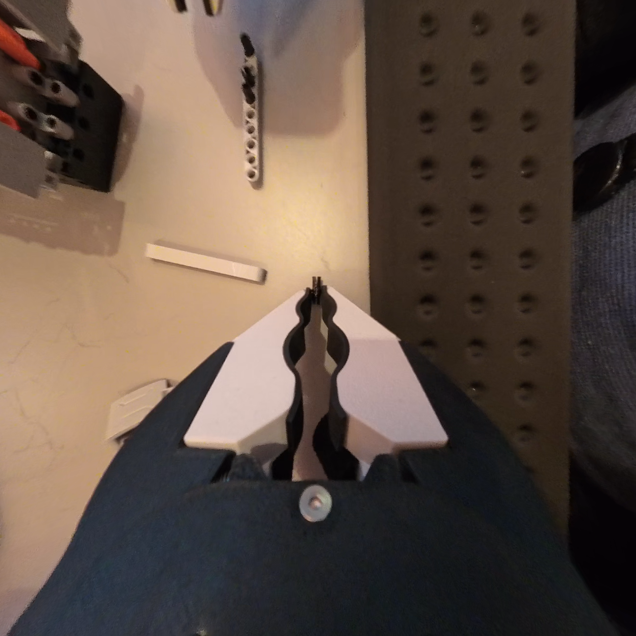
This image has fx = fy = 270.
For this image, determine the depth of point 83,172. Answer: I'd estimate 14.5 centimeters.
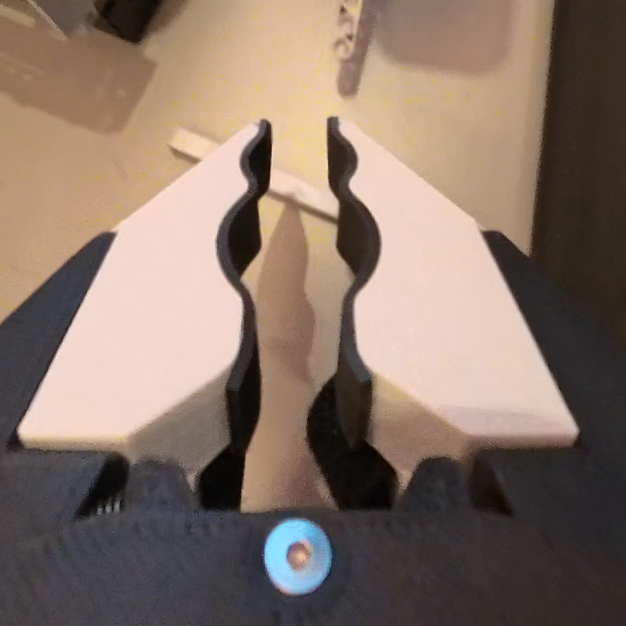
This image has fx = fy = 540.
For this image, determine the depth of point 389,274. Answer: I'd estimate 8.7 centimeters.
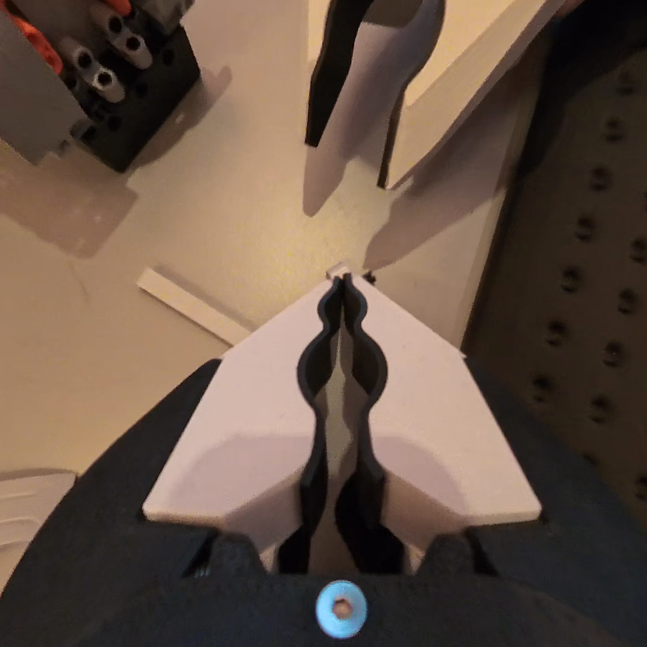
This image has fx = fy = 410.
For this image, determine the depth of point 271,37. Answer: I'd estimate 18.4 centimeters.
